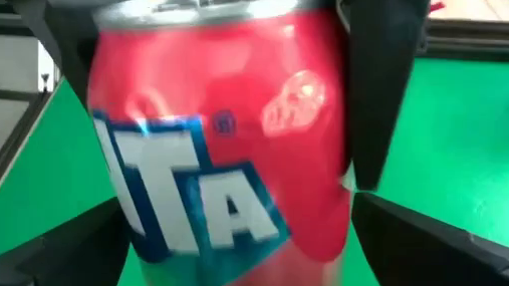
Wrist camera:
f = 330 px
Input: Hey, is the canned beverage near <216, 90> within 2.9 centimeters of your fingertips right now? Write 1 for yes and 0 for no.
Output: 0
